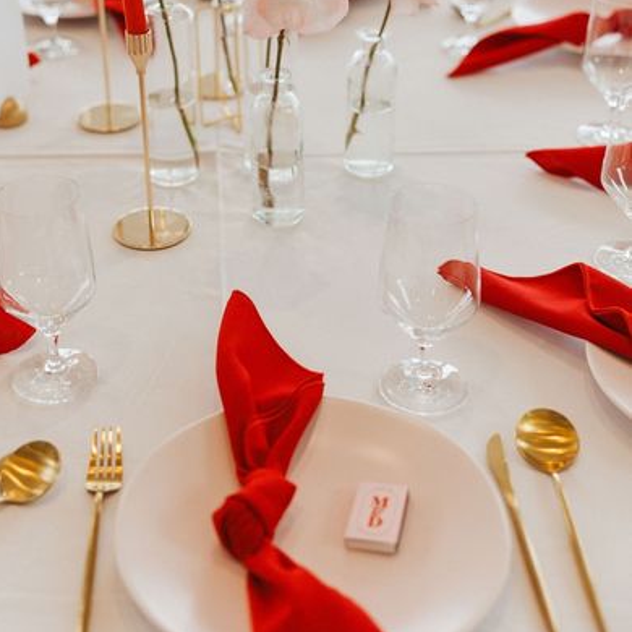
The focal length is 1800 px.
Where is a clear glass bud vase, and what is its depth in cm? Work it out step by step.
Location: (172, 96)
Edge pixels: (169, 4), (174, 185)
Span in pixels = sqrt((174 - 169)^2 + (185 - 4)^2) = 181 px
Real span ≈ 18.0 cm
Distance from the camera = focal length * real span / span in pixels = 1800 * 18.0 / 181 = 179.0 cm
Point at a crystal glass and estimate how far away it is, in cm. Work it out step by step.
Location: (427, 290)
Edge pixels: (422, 414), (433, 185)
Span in pixels = sqrt((433 - 422)^2 + (414 - 185)^2) = 229 px
Real span ≈ 18.1 cm
Distance from the camera = focal length * real span / span in pixels = 1800 * 18.1 / 229 = 142.3 cm
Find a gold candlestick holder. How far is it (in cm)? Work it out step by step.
Location: (149, 214)
Edge pixels: (138, 34), (153, 248)
Span in pixels = sqrt((153 - 138)^2 + (248 - 34)^2) = 215 px
Real span ≈ 20.1 cm
Distance from the camera = focal length * real span / span in pixels = 1800 * 20.1 / 215 = 168.3 cm
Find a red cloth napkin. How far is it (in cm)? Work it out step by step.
Location: (522, 42)
Edge pixels: (451, 70), (589, 20)
Span in pixels = sqrt((589 - 451)^2 + (70 - 20)^2) = 147 px
Real span ≈ 16.4 cm
Distance from the camera = focal length * real span / span in pixels = 1800 * 16.4 / 147 = 200.8 cm
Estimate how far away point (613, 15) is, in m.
1.806
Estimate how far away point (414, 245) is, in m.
1.422
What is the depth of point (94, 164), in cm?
180.8
